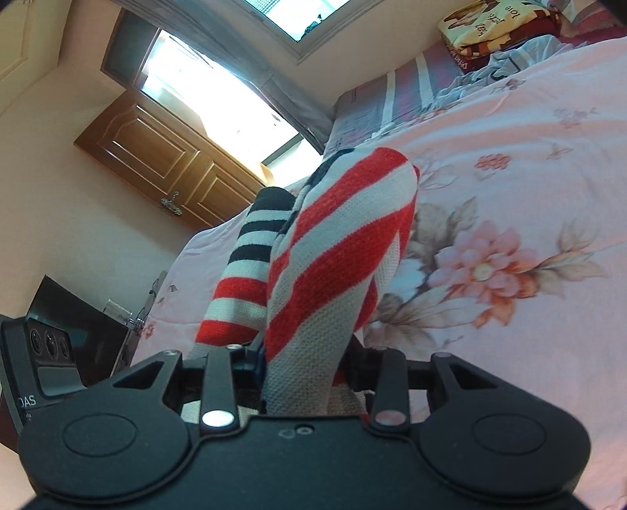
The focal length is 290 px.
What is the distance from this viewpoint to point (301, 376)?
0.094 m

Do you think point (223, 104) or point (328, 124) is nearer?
point (328, 124)

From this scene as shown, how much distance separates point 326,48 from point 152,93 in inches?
64.46

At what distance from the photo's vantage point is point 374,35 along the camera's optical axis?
1.260 meters

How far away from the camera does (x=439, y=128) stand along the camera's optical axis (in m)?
0.316

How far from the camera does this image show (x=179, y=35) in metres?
1.321

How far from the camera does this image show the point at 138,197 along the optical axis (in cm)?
197.9

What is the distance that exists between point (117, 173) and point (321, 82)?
163.2 centimetres

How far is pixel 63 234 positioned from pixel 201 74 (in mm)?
2414

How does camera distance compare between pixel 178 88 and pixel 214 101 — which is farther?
pixel 214 101

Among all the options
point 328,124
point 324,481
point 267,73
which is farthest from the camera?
point 328,124

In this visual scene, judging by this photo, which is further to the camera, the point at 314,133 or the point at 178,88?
the point at 178,88

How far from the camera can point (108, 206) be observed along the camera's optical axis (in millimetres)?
1808

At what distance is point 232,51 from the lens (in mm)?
1431

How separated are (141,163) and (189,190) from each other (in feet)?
1.540

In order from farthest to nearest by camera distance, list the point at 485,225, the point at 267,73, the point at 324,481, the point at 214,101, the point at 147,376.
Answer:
1. the point at 214,101
2. the point at 267,73
3. the point at 485,225
4. the point at 147,376
5. the point at 324,481

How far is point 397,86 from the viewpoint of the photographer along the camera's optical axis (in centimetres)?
120.9

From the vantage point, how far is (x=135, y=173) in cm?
191.2

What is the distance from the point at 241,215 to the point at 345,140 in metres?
0.784

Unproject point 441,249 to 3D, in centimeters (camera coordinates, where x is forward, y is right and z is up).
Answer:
(24.1, 12.1, 1.5)

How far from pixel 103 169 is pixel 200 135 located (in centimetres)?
91.2

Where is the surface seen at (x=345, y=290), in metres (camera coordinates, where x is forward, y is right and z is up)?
(0.096, 0.013, -0.008)

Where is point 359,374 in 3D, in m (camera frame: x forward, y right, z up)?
(0.099, 0.019, -0.039)
